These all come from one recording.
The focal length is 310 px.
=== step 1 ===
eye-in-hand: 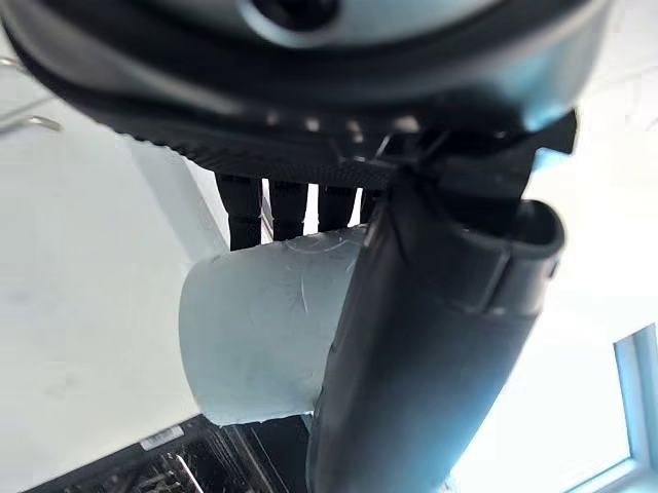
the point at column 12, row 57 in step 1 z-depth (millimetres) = 347
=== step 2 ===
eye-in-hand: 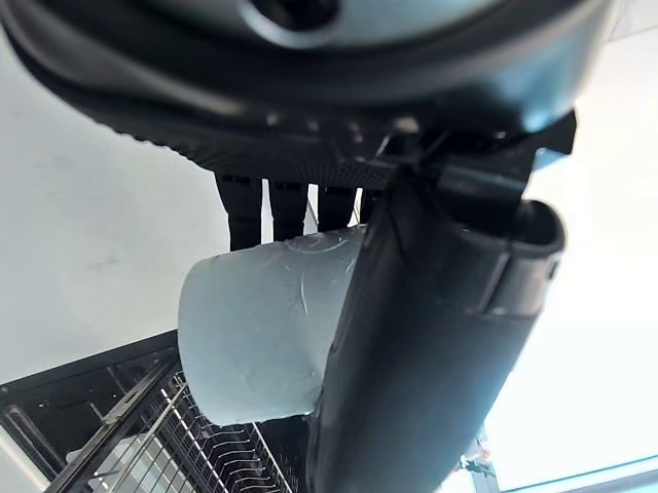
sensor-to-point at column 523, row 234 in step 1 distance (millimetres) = 52
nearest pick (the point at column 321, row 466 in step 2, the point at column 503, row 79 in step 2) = point at column 503, row 79 in step 2
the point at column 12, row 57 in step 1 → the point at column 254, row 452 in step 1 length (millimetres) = 592
